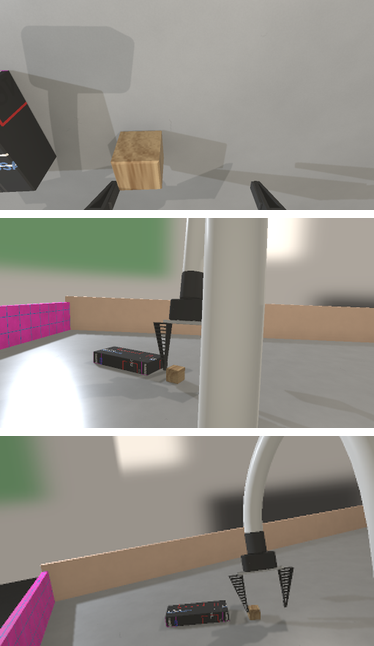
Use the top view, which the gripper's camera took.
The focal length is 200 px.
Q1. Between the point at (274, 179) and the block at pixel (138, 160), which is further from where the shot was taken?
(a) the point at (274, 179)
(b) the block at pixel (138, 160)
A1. a

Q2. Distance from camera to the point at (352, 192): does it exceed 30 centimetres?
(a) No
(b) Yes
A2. a

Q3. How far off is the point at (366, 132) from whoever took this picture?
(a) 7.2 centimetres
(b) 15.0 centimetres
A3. b

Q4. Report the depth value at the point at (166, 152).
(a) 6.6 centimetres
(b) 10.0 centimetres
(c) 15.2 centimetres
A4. c

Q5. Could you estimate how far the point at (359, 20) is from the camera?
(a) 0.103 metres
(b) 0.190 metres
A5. a

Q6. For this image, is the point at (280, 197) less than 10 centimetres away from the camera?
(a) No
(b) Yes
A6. a

